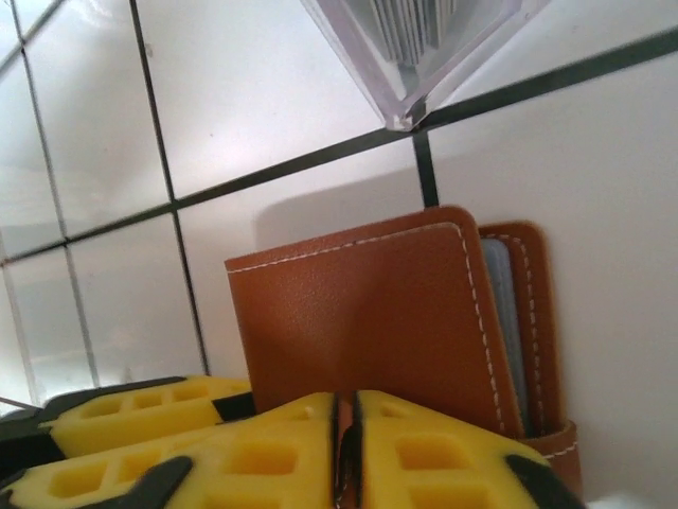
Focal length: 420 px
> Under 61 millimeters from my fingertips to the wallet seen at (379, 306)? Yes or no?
Yes.
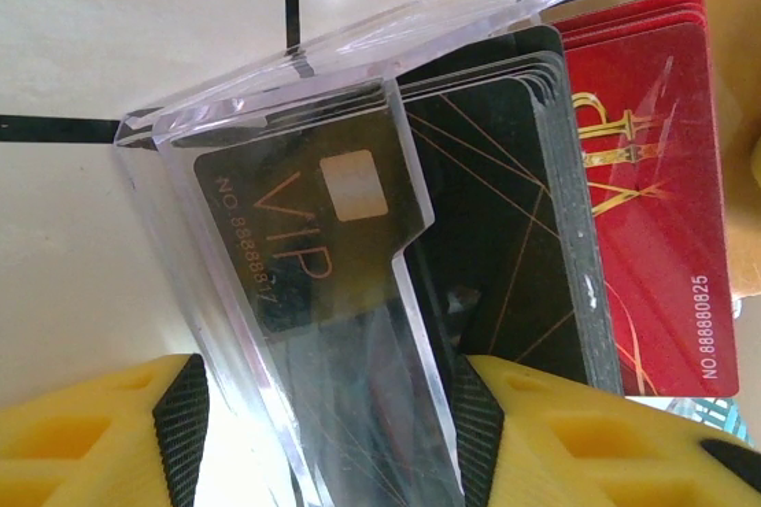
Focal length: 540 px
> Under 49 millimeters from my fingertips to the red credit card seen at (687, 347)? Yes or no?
No.
